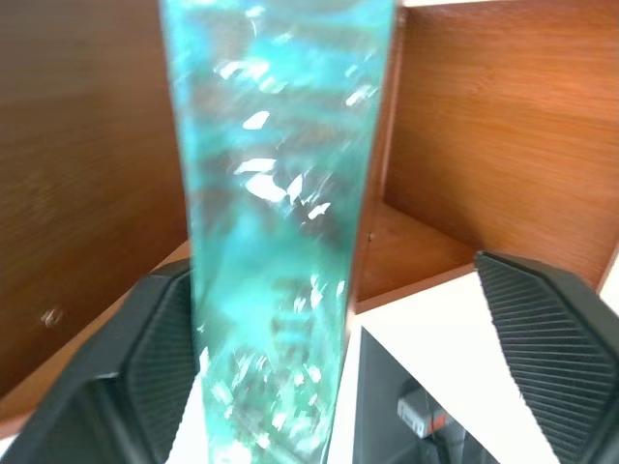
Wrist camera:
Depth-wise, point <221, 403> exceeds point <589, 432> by 20 mm.
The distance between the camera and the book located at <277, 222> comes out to 71 mm.
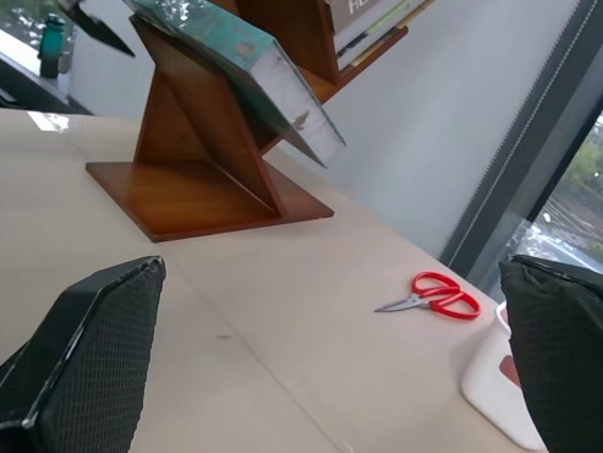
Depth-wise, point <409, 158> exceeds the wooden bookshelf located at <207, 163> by 196 mm.
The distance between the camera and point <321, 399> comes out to 358 mm.
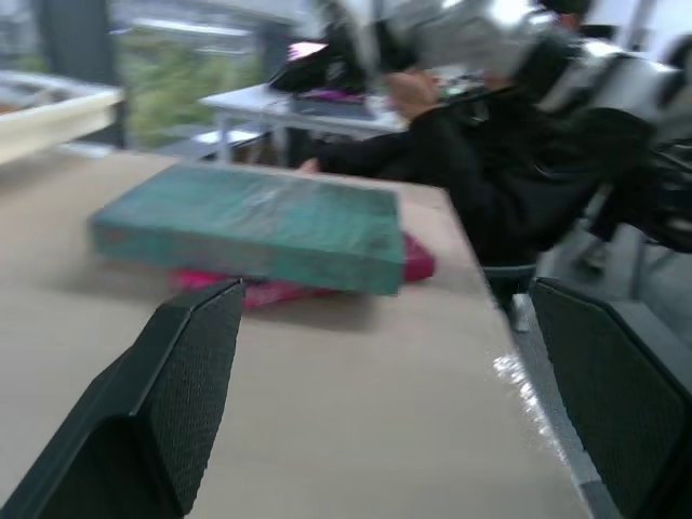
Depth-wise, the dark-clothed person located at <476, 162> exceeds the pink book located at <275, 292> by 501 mm.
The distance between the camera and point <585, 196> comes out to 843 mm.
